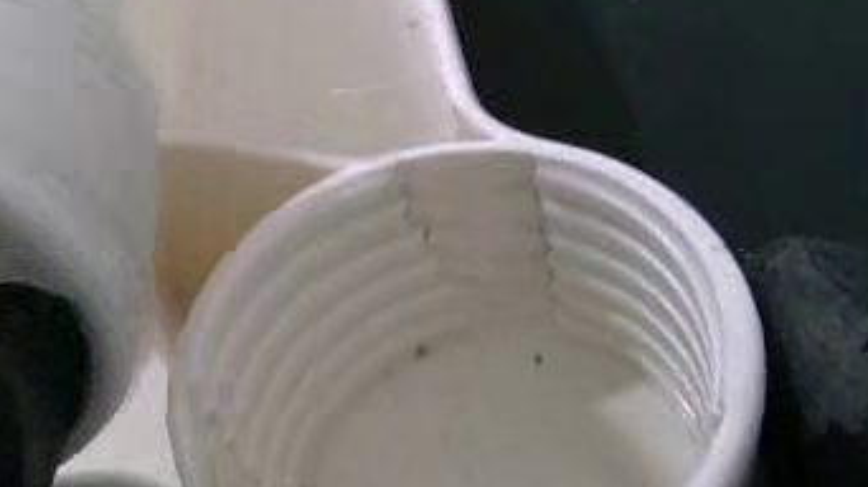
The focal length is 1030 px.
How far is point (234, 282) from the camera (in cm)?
10.1
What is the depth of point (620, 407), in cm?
11.5
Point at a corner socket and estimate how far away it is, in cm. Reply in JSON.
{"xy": [483, 414], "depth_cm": 12.3}
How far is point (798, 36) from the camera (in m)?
0.18
